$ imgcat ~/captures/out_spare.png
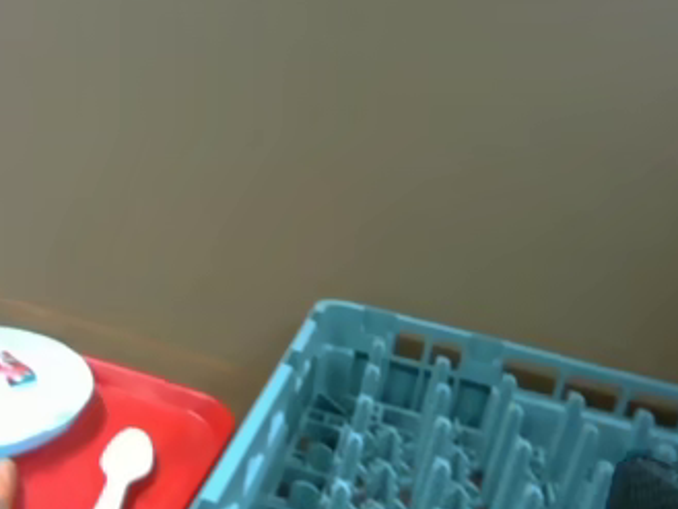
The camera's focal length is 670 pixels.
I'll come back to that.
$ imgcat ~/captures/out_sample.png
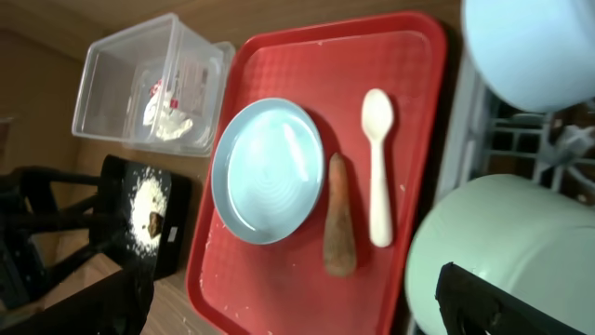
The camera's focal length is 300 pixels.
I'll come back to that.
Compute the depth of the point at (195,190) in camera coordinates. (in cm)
48.9
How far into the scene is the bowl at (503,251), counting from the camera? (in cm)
13.7
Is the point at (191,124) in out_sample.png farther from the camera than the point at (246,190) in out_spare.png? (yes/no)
no
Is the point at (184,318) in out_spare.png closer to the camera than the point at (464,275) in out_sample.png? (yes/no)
no
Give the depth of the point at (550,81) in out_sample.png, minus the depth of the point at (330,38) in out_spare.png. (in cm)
-42.2
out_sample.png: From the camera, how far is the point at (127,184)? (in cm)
61.9
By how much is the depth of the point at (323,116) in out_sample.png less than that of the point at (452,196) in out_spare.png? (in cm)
24.0
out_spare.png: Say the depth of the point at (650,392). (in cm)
58.1
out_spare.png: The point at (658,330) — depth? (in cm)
60.3
